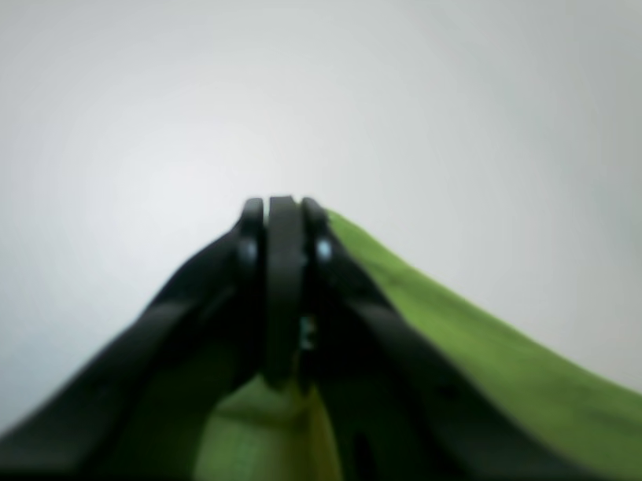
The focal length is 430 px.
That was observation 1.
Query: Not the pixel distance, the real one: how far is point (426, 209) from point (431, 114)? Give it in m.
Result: 0.038
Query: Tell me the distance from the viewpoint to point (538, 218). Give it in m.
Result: 0.162
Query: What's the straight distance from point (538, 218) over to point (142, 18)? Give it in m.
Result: 0.154
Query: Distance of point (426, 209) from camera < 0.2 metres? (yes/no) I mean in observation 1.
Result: yes
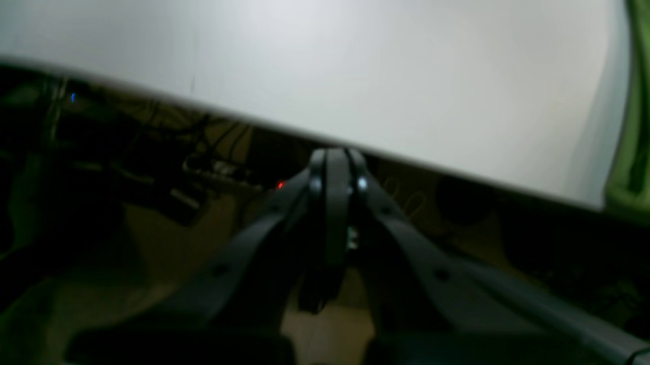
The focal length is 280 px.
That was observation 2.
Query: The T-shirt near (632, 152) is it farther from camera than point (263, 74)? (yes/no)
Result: yes
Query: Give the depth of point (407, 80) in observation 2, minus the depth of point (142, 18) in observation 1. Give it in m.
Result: 0.023
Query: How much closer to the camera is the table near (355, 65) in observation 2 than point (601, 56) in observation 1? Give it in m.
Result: 0.047
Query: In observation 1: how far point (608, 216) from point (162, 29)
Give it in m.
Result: 0.175
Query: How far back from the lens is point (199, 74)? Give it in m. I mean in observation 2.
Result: 0.148
